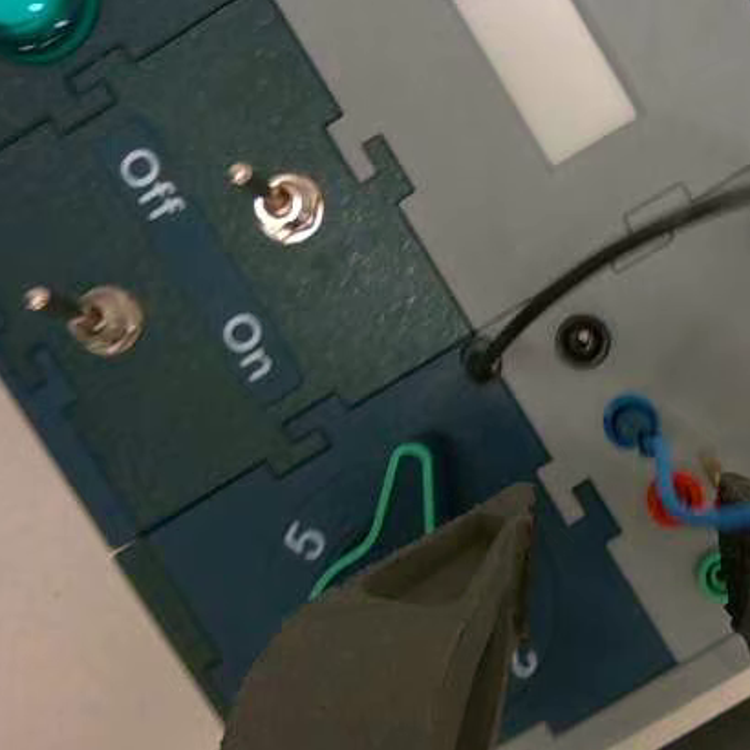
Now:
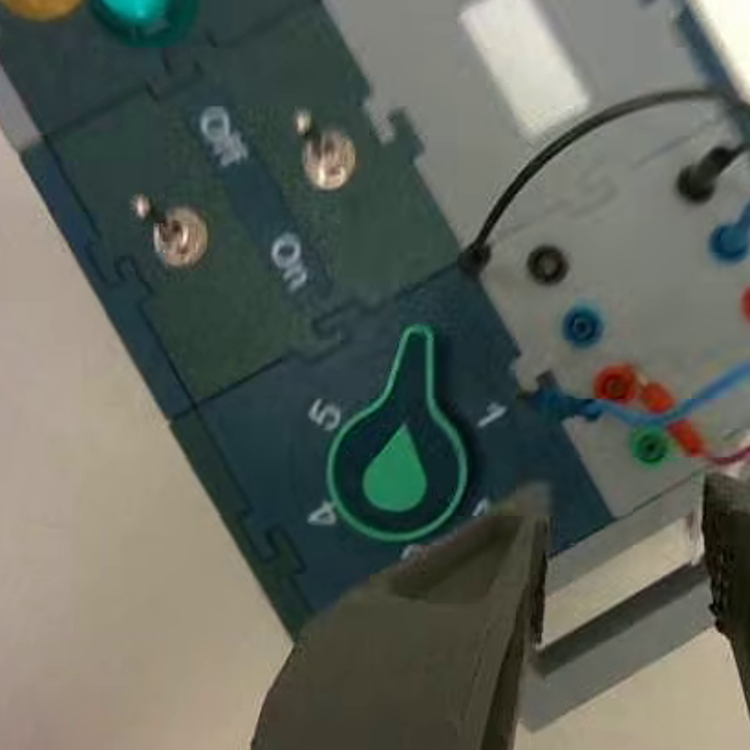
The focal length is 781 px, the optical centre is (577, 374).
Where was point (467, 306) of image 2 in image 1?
[479, 400]
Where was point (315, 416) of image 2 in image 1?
[293, 542]
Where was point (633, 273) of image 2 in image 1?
[698, 346]
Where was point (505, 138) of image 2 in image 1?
[524, 165]
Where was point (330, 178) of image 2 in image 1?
[292, 231]
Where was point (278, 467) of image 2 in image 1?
[250, 606]
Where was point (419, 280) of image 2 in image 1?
[415, 365]
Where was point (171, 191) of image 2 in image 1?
[89, 258]
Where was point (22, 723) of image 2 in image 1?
out of view
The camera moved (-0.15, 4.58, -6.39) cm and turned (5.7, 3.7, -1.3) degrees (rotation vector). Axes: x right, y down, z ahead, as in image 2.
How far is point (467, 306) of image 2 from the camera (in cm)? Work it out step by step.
Same point in image 1: (479, 400)
Lens distortion: small
With the camera's turn undone = (479, 400) rotated by (-5.7, -3.7, 1.3) degrees = (425, 476)
Shift in y = 476 − 306 = 170 px
Pixels from centre = 476 − 374 = 102 px
Depth = (focal length × move down − pixels from centre × move ahead) ÷ shift = (781 × 4.58 − 102 × (-6.39)) ÷ 170 = (3576.98 − (-651.78)) ÷ 170 = 4228.76 ÷ 170 = 24.9 cm
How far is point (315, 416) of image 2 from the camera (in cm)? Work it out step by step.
Same point in image 1: (293, 542)
Lens distortion: small
With the camera's turn undone = (293, 542) rotated by (-5.7, -3.7, 1.3) degrees = (221, 624)
Shift in y = 624 − 416 = 208 px
Pixels from centre = 624 − 374 = 250 px
Depth = (focal length × move down − pixels from centre × move ahead) ÷ shift = (781 × 4.58 − 250 × (-6.39)) ÷ 208 = (3576.98 − (-1597.5)) ÷ 208 = 5174.48 ÷ 208 = 24.9 cm
